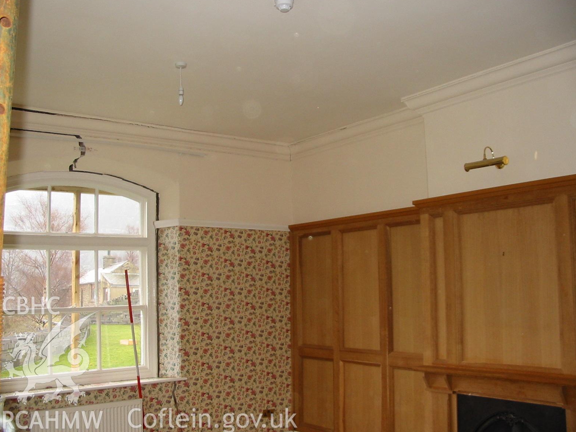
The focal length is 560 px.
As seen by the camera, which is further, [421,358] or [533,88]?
[421,358]

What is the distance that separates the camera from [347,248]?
520 cm

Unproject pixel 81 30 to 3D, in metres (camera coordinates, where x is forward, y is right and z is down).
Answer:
(3.20, -1.19, -1.07)

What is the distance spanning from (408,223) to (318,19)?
210 cm

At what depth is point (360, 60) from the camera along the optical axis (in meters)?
3.66

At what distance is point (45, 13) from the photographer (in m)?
2.99

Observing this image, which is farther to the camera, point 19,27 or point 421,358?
point 421,358

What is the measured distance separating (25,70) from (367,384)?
365 centimetres

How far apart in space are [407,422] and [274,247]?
2135 millimetres

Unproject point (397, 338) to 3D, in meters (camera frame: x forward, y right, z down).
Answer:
(4.65, 0.92, 1.03)

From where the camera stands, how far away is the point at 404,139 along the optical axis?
4.75 meters

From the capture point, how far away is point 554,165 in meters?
3.53

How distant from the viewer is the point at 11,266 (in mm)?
4575

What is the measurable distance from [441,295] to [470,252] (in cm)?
37

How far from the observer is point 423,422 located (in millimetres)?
4360

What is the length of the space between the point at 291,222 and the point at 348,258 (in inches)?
38.4

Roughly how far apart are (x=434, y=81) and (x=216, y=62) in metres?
1.60

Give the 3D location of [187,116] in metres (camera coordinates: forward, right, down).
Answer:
(4.81, -0.87, -0.87)

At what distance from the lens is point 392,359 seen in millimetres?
4635

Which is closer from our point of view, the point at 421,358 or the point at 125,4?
the point at 125,4

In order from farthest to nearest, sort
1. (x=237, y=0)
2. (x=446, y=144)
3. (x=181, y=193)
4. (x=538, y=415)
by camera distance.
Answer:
(x=181, y=193), (x=446, y=144), (x=538, y=415), (x=237, y=0)

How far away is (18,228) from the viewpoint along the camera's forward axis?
15.2 ft

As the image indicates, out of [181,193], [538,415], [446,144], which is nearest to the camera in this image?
[538,415]
